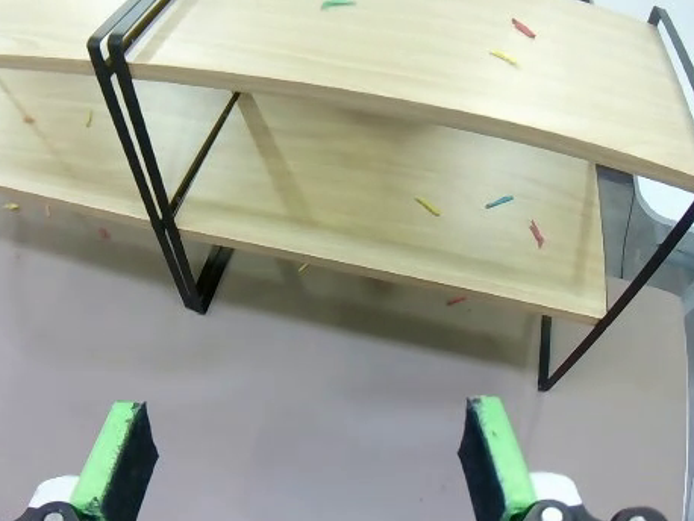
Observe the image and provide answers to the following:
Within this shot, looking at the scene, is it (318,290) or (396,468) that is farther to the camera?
(318,290)

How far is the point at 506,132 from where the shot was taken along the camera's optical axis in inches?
12.36

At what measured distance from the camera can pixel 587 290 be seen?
17.99 inches

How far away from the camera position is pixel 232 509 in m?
0.49

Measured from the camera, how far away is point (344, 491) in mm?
507

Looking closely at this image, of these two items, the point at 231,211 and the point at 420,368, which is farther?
the point at 420,368

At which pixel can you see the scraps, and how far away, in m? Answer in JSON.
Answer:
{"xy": [337, 2], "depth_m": 0.369}

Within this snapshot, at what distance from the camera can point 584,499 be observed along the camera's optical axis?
19.97 inches

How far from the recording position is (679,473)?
1.706 feet

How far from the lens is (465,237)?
481 mm

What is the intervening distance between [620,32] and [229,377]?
50.1cm

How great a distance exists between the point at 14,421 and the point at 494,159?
0.59 meters

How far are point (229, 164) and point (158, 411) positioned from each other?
26.8cm

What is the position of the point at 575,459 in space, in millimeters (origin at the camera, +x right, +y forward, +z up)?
(250, 531, -212)

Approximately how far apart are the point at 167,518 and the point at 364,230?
33.9cm

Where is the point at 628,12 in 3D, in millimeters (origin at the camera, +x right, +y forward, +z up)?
(679, 1091, 583)

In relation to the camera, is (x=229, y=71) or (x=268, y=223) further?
(x=268, y=223)

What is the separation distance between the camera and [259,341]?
0.59 m
